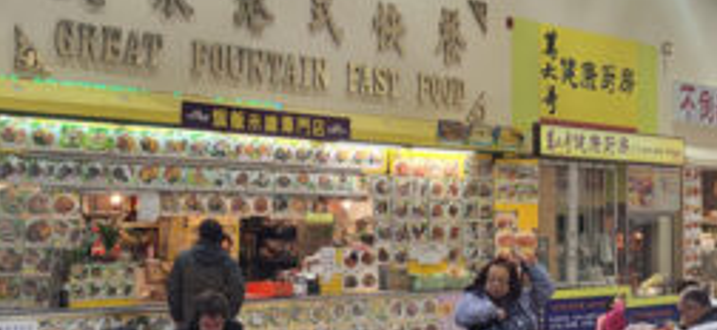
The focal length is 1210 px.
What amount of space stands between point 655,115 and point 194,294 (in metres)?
8.62

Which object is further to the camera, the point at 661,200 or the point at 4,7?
the point at 661,200

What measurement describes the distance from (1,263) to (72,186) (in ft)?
2.66

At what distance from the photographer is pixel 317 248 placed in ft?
37.6

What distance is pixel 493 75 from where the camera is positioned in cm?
1306

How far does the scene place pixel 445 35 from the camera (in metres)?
12.5

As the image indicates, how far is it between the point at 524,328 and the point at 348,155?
4706 millimetres

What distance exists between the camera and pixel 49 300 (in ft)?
30.9

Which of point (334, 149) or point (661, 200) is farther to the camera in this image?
point (661, 200)

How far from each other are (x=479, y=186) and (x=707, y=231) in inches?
188

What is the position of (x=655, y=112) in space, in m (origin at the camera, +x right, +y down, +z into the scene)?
(3.80, -0.67, 15.33)

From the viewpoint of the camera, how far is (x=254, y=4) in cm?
1073

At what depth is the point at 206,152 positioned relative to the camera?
34.2 ft

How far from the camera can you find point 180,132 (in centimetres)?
1021

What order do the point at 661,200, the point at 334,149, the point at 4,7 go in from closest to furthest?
the point at 4,7 < the point at 334,149 < the point at 661,200

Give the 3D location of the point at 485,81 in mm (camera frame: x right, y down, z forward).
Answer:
(1362, -902, 12961)

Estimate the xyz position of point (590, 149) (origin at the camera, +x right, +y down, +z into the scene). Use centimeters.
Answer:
(265, -18, 1373)

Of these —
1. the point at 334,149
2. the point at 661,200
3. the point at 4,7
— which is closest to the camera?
the point at 4,7

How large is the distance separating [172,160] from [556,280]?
525cm

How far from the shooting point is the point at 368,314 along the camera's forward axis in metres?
11.6

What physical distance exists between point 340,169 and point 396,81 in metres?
1.13

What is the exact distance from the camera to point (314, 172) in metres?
11.4

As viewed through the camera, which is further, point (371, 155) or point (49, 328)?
point (371, 155)
